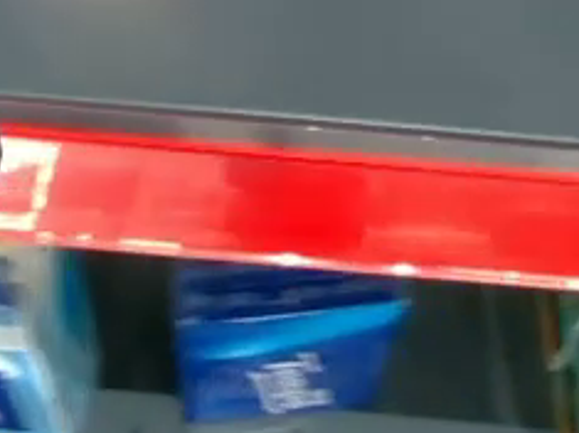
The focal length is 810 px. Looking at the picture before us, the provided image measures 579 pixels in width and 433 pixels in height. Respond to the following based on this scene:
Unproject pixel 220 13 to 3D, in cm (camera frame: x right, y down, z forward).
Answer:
(-2.5, -7.1, 27.7)

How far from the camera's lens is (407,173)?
243 millimetres

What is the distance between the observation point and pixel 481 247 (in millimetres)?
249

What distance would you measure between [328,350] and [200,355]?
8.4 centimetres

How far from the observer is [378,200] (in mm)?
245

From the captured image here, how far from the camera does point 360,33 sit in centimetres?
27.6

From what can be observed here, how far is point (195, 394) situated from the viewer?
58.0 centimetres

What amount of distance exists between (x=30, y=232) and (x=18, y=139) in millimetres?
29

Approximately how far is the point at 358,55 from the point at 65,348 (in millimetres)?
353

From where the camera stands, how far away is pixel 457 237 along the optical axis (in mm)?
248

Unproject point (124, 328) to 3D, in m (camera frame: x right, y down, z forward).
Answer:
(-0.137, 0.092, 0.664)

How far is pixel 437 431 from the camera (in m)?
0.64

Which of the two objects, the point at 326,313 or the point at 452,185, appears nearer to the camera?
the point at 452,185

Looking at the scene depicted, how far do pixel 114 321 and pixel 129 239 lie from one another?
440 millimetres

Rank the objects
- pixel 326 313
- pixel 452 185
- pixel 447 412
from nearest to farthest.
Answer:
pixel 452 185 → pixel 326 313 → pixel 447 412

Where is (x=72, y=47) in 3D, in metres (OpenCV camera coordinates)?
(-0.073, -0.056, 0.262)

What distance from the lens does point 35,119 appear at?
9.73 inches

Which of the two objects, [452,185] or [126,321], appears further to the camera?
[126,321]

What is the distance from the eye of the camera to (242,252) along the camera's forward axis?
9.72 inches

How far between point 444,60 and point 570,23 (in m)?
0.05

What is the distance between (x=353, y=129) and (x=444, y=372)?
0.46 meters

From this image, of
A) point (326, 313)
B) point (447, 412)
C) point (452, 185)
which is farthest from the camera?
point (447, 412)
